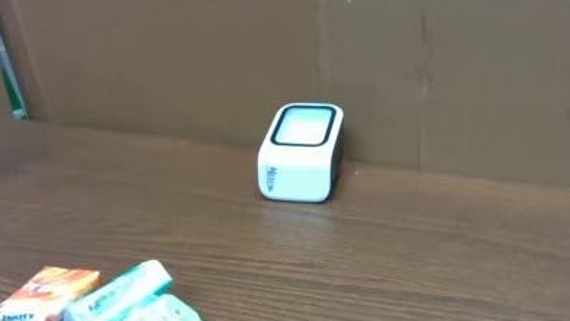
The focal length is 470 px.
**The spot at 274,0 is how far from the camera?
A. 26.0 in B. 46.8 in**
A

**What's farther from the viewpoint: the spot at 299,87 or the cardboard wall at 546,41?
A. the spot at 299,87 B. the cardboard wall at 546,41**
A

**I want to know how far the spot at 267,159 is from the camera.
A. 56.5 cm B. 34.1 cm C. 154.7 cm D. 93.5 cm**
A

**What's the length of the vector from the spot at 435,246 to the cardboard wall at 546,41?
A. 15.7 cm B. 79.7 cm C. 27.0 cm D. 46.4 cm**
C

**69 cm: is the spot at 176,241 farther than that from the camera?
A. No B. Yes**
A

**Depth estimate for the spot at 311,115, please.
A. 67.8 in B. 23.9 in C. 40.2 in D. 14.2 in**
B

